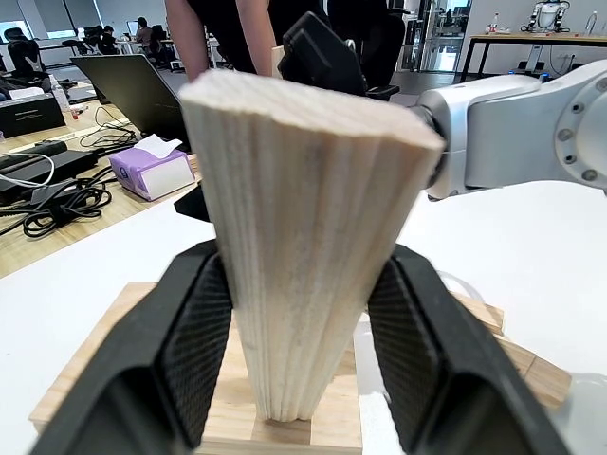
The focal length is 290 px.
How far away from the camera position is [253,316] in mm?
87

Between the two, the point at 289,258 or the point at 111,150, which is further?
the point at 111,150

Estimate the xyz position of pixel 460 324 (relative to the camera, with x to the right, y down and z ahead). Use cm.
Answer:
(3.1, 1.8, 5.7)

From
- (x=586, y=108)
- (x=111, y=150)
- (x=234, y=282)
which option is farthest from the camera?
(x=111, y=150)

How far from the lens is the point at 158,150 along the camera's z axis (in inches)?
22.12

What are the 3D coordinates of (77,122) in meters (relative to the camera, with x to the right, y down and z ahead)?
(-0.836, -0.419, 1.066)

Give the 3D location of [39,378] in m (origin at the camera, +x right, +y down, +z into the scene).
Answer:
(-0.239, 0.130, 0.258)

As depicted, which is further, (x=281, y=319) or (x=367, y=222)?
(x=281, y=319)

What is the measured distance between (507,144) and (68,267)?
490 mm

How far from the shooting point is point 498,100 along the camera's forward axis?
142 mm

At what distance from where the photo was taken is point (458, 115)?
0.149m

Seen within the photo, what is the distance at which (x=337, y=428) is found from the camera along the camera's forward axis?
0.141 m

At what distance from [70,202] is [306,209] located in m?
0.601

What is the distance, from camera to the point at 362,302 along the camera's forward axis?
8.4cm

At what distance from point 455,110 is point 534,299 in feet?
0.898

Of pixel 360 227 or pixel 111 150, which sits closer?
pixel 360 227

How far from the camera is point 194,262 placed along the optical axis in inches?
2.74

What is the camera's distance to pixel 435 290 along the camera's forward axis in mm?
63

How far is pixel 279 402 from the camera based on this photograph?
124 mm

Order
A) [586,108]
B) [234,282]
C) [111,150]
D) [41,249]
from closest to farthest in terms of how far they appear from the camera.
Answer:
[234,282]
[586,108]
[41,249]
[111,150]

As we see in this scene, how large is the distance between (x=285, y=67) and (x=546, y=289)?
36.3 cm

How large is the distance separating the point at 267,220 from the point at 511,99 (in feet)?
0.487

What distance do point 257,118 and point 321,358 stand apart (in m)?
0.083
